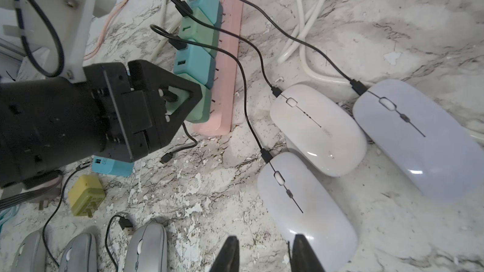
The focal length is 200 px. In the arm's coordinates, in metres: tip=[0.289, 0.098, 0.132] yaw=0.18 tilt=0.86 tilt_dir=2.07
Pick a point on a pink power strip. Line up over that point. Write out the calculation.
Pink power strip: pixel (225, 77)
Spot straight below the gripper: (299, 230)
Error right in the image: about -0.083 m
Error up in the image: about 0.164 m
Image right, in the arm's axes = (cos(yaw), sin(yaw)) = (cos(0.18), sin(0.18)) = (0.984, 0.179)
Image up, in the arm's axes = (-sin(yaw), cos(yaw)) = (-0.179, 0.984)
Move = error right * image right + error up * image up = -0.083 * (0.984, 0.179) + 0.164 * (-0.179, 0.984) = (-0.111, 0.147) m
Goal = tip + move = (0.289, 0.098) + (-0.111, 0.147) = (0.178, 0.245) m
Distance to move = sqrt((-0.111)^2 + 0.147^2) = 0.184 m
Lined up already (within 0.02 m)? 0.184 >= 0.02, so no
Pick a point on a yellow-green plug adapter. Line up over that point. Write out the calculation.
Yellow-green plug adapter: pixel (87, 194)
Spot straight below the gripper: (299, 230)
Error right in the image: about -0.313 m
Error up in the image: about 0.035 m
Image right, in the arm's axes = (cos(yaw), sin(yaw)) = (cos(0.18), sin(0.18)) = (0.984, 0.179)
Image up, in the arm's axes = (-sin(yaw), cos(yaw)) = (-0.179, 0.984)
Move = error right * image right + error up * image up = -0.313 * (0.984, 0.179) + 0.035 * (-0.179, 0.984) = (-0.314, -0.022) m
Goal = tip + move = (0.289, 0.098) + (-0.314, -0.022) = (-0.025, 0.076) m
Distance to move = sqrt((-0.314)^2 + (-0.022)^2) = 0.315 m
Lined up already (within 0.02 m)? 0.315 >= 0.02, so no
